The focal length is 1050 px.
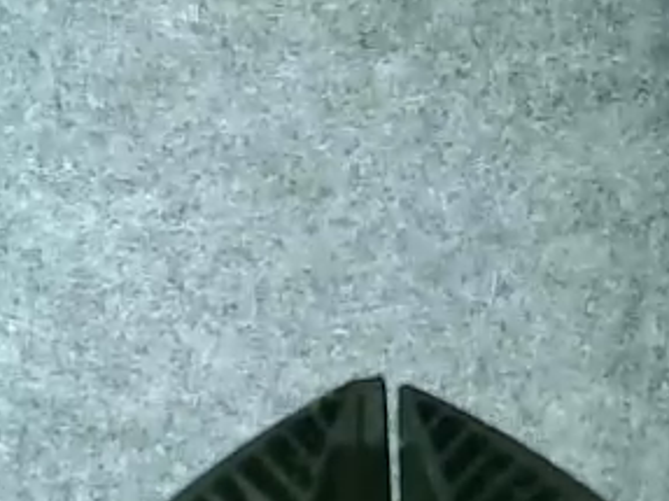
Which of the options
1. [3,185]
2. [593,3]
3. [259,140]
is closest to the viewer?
[593,3]

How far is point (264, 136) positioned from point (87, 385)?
0.08 m

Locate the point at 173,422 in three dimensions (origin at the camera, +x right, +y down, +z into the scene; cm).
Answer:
(-3.9, 4.2, 26.2)

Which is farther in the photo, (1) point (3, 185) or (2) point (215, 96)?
(1) point (3, 185)

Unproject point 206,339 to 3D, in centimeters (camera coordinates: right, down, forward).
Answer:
(-3.0, 2.1, 25.5)

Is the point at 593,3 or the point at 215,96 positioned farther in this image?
the point at 215,96

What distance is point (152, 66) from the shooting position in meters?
0.25

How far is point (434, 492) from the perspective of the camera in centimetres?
11.3

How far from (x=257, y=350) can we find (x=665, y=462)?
0.10 meters

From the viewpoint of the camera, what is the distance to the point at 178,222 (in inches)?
9.90

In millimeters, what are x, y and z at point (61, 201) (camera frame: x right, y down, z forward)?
(-65, -12, 260)

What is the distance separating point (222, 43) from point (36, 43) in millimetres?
47

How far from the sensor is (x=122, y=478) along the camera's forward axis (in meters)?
0.27

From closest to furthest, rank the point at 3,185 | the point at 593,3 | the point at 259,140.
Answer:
the point at 593,3
the point at 259,140
the point at 3,185

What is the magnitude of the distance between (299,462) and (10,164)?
0.552 feet

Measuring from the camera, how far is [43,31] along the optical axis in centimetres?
25.4

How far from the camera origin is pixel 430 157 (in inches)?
9.01

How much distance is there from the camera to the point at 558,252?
0.22 m

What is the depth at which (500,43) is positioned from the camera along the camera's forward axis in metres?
0.22

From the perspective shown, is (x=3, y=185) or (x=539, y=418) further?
(x=3, y=185)

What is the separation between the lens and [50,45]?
10.01 inches

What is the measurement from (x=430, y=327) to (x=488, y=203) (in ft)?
0.10
